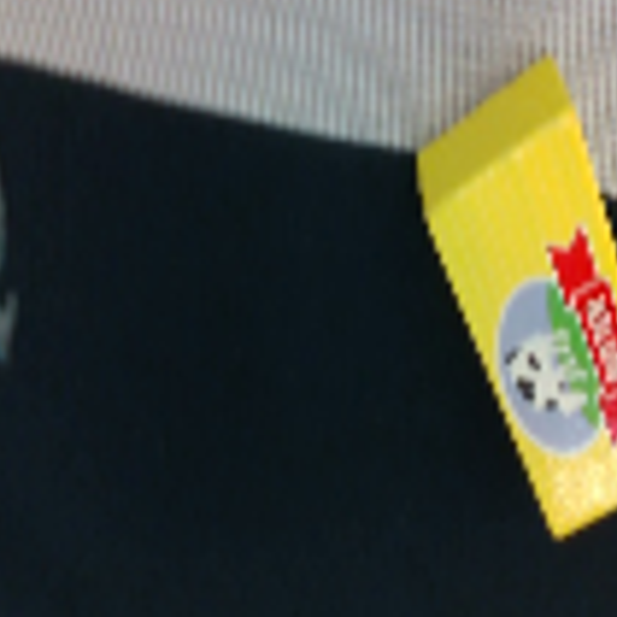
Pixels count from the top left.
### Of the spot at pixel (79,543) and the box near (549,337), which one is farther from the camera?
The spot at pixel (79,543), it's more distant.

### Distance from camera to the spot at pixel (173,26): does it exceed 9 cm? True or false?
true

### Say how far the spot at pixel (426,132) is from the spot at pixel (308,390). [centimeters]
I'd say 6.3 cm.

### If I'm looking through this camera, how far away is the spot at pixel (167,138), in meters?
That's 0.164 m.

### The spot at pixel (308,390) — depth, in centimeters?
Maybe 19.3 cm.

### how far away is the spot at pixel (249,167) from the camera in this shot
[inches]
I'd estimate 6.5 in.

